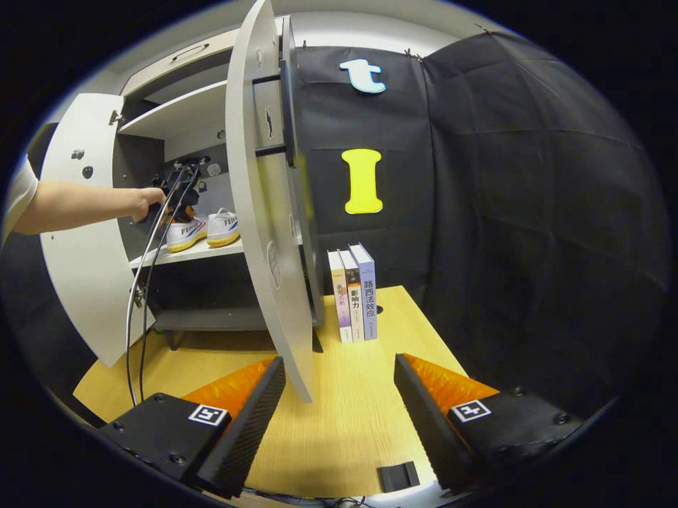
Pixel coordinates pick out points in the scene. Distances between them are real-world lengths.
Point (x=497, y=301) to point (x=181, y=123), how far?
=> 1.275 metres.
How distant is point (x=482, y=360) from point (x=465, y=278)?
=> 0.430 metres.
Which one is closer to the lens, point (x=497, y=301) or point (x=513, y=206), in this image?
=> Point (x=513, y=206).
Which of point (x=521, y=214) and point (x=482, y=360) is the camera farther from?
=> Point (x=482, y=360).
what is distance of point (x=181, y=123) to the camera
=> 0.440 metres.
